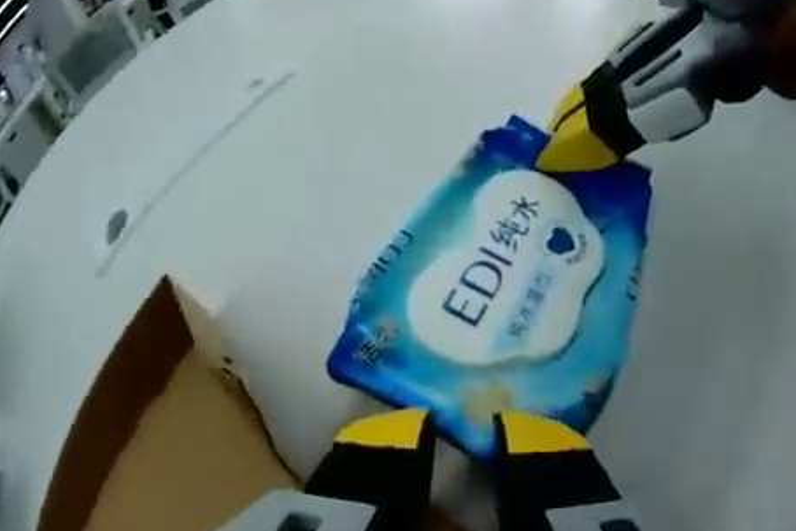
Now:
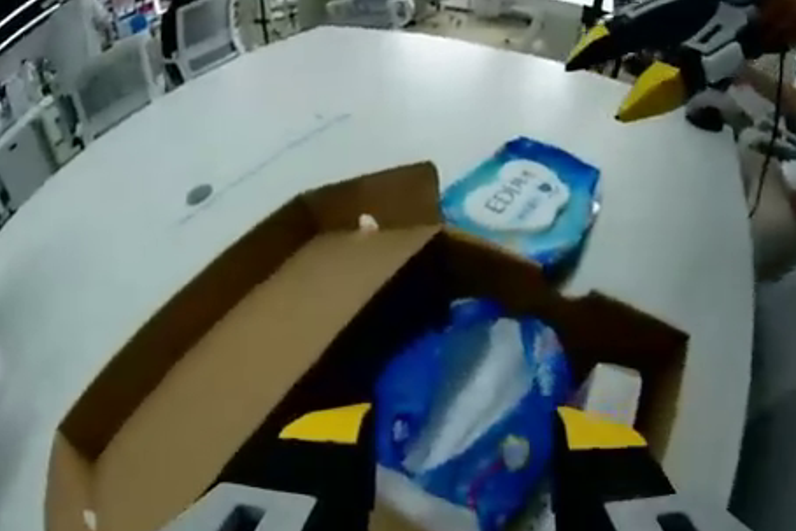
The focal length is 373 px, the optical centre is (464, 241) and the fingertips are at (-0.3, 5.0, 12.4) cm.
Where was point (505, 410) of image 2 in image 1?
out of view
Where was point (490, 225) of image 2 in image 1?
[456, 356]
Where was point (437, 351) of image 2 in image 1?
out of view
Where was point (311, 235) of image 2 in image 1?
[186, 346]
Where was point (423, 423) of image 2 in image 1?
out of view
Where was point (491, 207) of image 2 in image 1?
[458, 312]
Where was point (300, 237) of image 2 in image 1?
[179, 343]
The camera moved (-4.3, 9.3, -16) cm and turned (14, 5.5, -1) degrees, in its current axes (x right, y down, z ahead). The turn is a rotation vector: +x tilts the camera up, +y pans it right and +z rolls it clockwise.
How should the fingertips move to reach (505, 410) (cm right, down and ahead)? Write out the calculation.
In image 1: out of view, so can't triangulate
Estimated depth ≈ 17.1 cm
Right of the camera ≈ 2.0 cm
Down from the camera ≈ 8.4 cm
From the fingertips = (right, down, depth) - fingertips = (2.0, 8.4, 17.1) - (-0.3, 5.0, 12.4) = (2.3, 3.4, 4.7) cm
Between the fingers? no
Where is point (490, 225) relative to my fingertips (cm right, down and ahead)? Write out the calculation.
In image 1: (456, 356)
Lens distortion: small
With the camera's turn undone = (456, 356) rotated by (-14, -5.5, 1) degrees = (414, 467)
Shift in y = 467 - 225 = 242 px
Pixels from centre = 467 - 241 = 226 px
Depth = (focal length · move down - pixels from centre · move ahead) / shift = (373 · 9.3 - 226 · (-16)) / 242 = (3468.9 - (-3616)) / 242 = 7084.9 / 242 = 29.3 cm
Right of the camera = (x - centre x) · depth / focal length = (490 - 464) · 29.3 / 373 = 2.0 cm
Down from the camera = (y - centre y) · depth / focal length = (225 - 241) · 29.3 / 373 = -1.3 cm
From the fingertips = (right, down, depth) - fingertips = (2.0, -1.3, 29.3) - (-0.3, 5.0, 12.4) = (2.3, -6.3, 16.9) cm
Between the fingers? no
